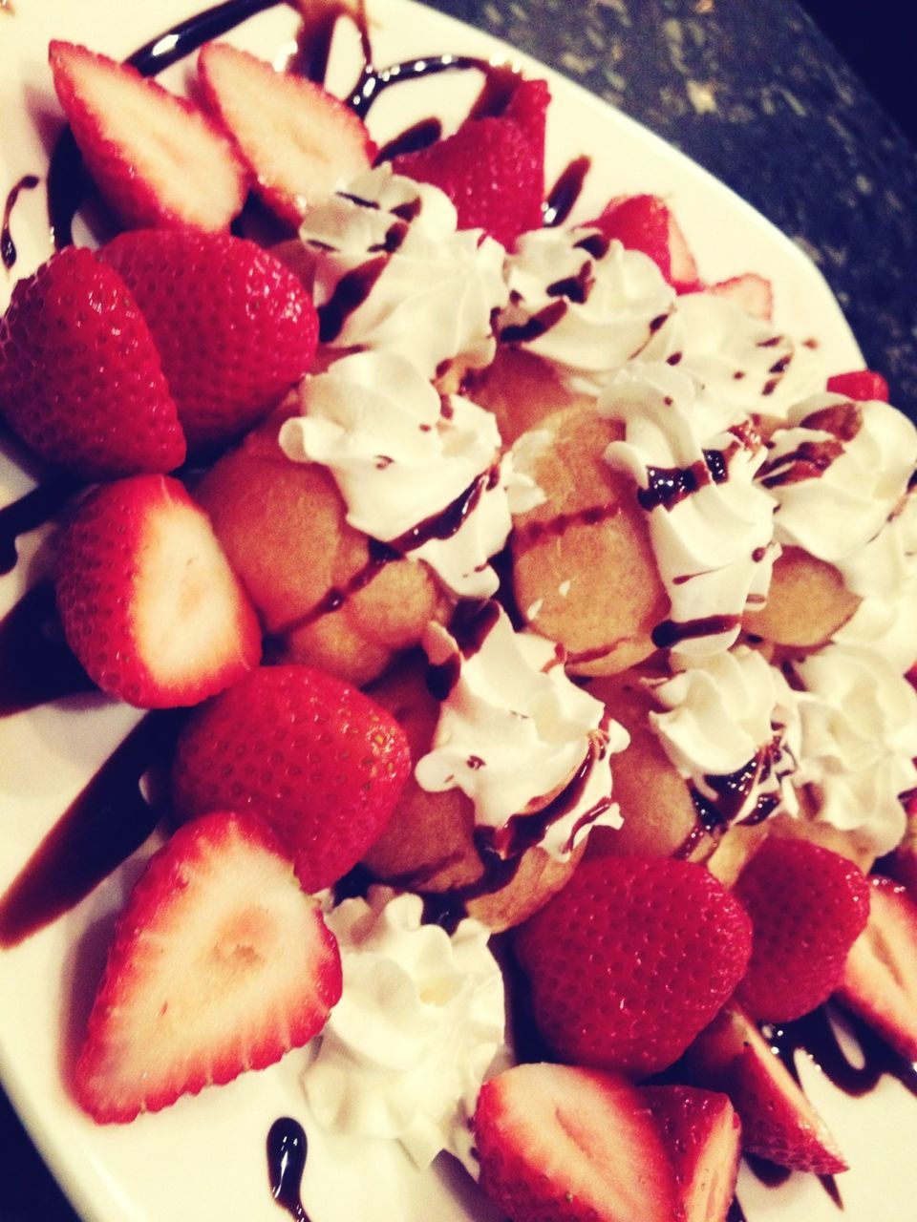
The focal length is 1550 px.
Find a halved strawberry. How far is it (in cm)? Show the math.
Location: (205, 972)
Opposite edges: (113, 1121), (282, 852)
Apparent span = √((282 − 113)² + (1121 − 852)²) = 318 px
Real span ≈ 4.0 cm
Distance = focal length × real span / apparent span = 1550 × 4.0 / 318 = 19.5 cm
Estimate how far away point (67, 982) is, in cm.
19.1
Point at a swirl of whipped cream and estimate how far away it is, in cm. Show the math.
Location: (693, 502)
Opposite edges: (654, 366), (733, 642)
Apparent span = √((733 − 654)² + (642 − 366)²) = 287 px
Real span ≈ 4.4 cm
Distance = focal length × real span / apparent span = 1550 × 4.4 / 287 = 23.8 cm
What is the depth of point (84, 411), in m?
0.204
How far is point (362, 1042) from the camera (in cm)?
21.4
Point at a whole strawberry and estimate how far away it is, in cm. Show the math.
Location: (297, 764)
Opposite edges: (190, 723), (393, 803)
Apparent span = √((393 − 190)² + (803 − 723)²) = 218 px
Real span ≈ 3.0 cm
Distance = focal length × real span / apparent span = 1550 × 3.0 / 218 = 21.3 cm
